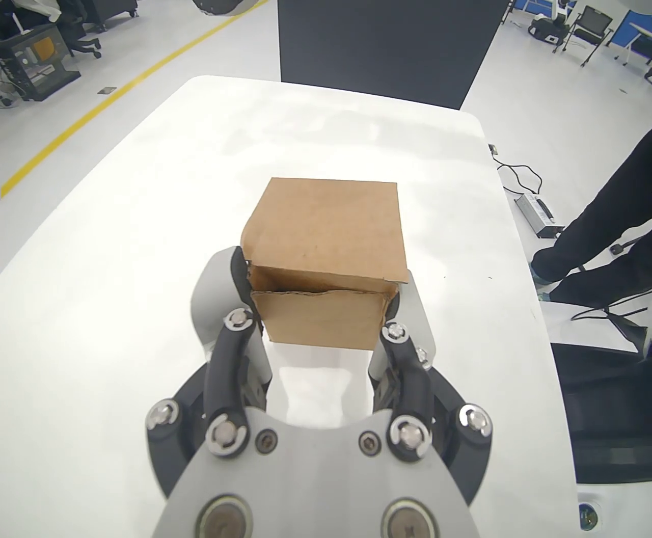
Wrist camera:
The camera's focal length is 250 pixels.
Give me the direct distance from the spot at (489, 66) to the spot at (277, 165). Give it in centimeters. Format: JSON
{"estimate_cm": 388.4}
Give me the direct distance from the spot at (540, 441) to the spot at (464, 43). Give it in centimeters. Format: JSON
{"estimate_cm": 112.9}
Give me the direct distance from the spot at (123, 109) to the spot at (191, 93). Give it in centimeters. Format: JSON
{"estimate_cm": 189.1}
Could you figure out which of the spot at (123, 109) and the spot at (191, 93) is farther away? Format: JSON
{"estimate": "spot at (123, 109)"}
how about the spot at (568, 318), is it farther than 100 cm from the camera
Format: JSON
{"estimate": false}
From where this photo was taken, how far away is the spot at (540, 441) in centimeters? Format: JSON
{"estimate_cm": 18.1}
is the spot at (464, 43) closer than 200 cm to the camera
Format: JSON
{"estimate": true}
Of the spot at (277, 165) and the spot at (489, 66), which lies nearer to the camera? Format: JSON
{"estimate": "spot at (277, 165)"}
